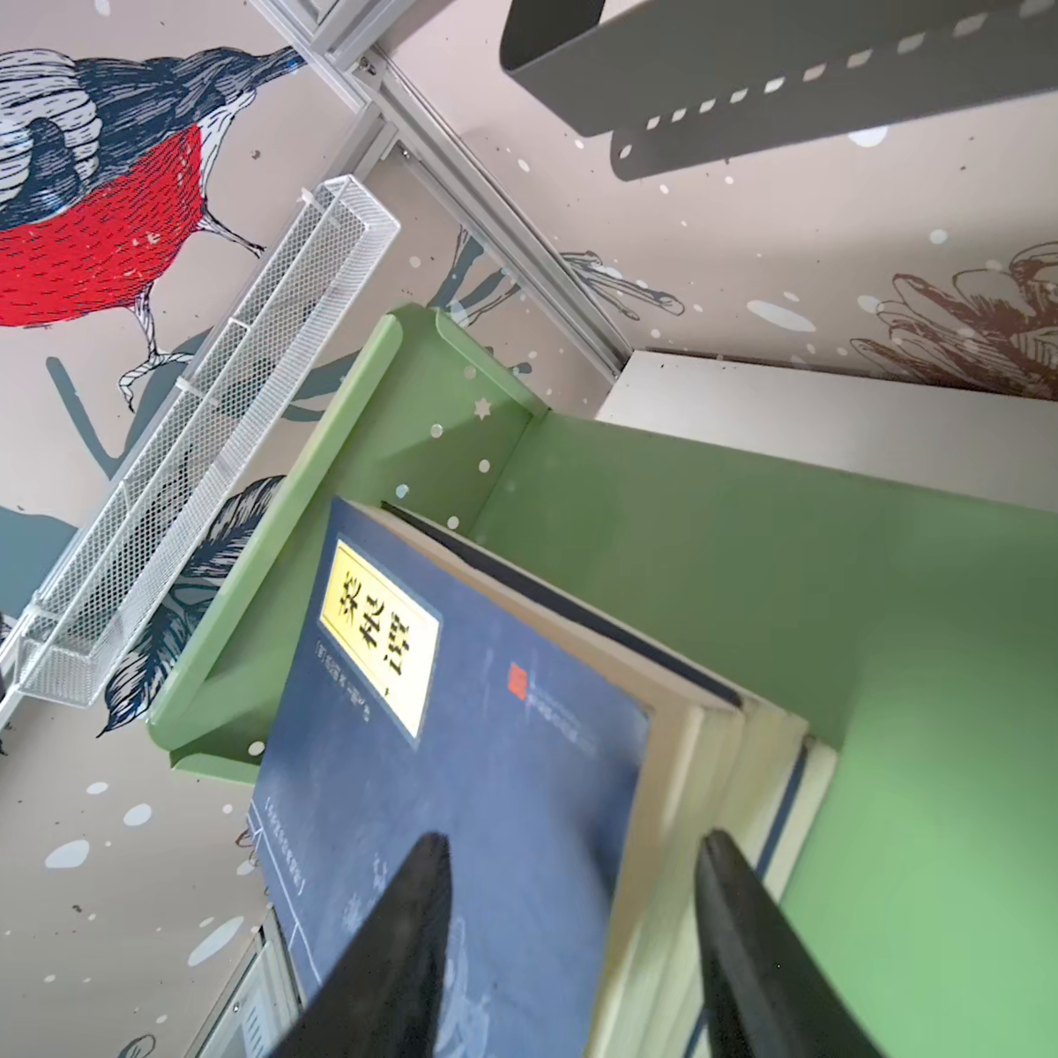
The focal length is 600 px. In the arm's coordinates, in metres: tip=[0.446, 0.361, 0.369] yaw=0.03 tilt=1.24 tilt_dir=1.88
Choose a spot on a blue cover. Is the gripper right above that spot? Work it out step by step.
Blue cover: at (518, 777)
Spot straight below the gripper: (600, 868)
Error right in the picture ≈ -0.019 m
Error up in the picture ≈ 0.018 m
Picture right, in the arm's axes = (cos(yaw), sin(yaw)) = (cos(0.03), sin(0.03)) = (1.000, 0.030)
Picture up, in the arm's axes = (-sin(yaw), cos(yaw)) = (-0.030, 1.000)
Move = error right · picture right + error up · picture up = -0.019 · (1.000, 0.030) + 0.018 · (-0.030, 1.000) = (-0.020, 0.017) m
Goal = tip + move = (0.446, 0.361) + (-0.020, 0.017) = (0.426, 0.378) m
Length of the move = √((-0.020)² + 0.017²) = 0.026 m
Lined up (within 0.02 m)? 0.026 ≥ 0.02, so no
